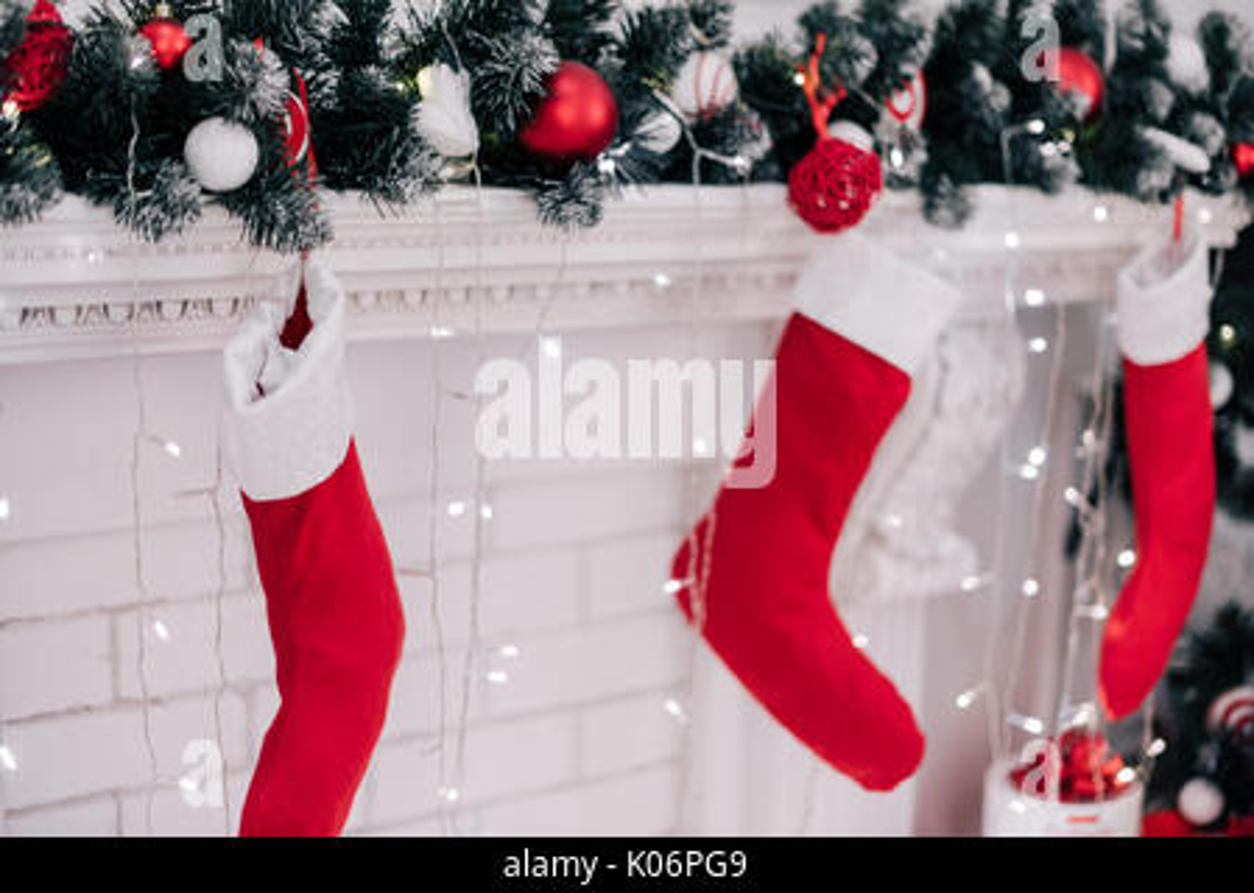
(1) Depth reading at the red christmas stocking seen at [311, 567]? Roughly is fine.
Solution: 4 feet
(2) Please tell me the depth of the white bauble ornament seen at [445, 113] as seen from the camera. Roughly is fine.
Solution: 4 feet
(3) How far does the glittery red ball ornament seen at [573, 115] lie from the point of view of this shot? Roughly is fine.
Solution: 4 feet
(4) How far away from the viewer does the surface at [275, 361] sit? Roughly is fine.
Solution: 4 feet
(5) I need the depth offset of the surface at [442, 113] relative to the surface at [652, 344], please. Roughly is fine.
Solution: -1 foot
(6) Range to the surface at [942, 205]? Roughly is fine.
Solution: 5 feet
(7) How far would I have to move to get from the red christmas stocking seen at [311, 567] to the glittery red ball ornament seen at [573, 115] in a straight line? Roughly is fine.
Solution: 1 foot
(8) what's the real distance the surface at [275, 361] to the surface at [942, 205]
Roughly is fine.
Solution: 2 feet
